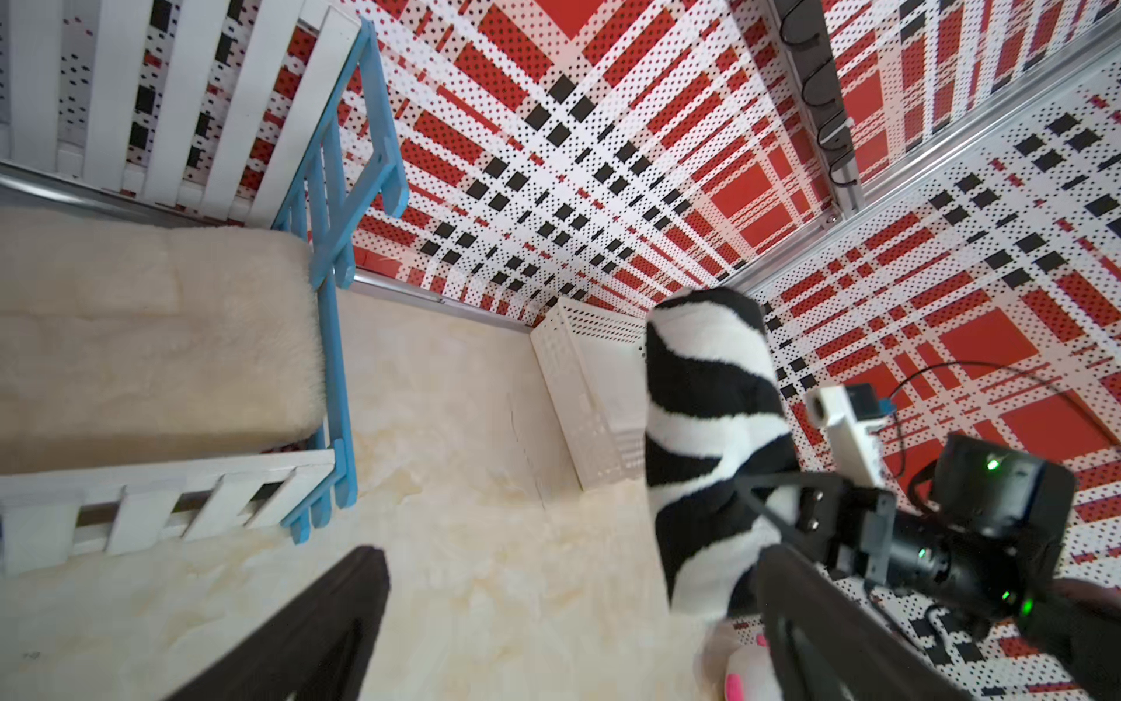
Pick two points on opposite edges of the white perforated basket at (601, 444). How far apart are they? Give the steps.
Real size ≈ 26.6 cm
Edge pixels: (587, 304), (590, 488)
Size in the image = √((590 − 587)² + (488 − 304)²) = 184 px
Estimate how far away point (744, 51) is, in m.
0.387
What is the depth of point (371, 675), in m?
0.275
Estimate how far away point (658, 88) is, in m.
0.398
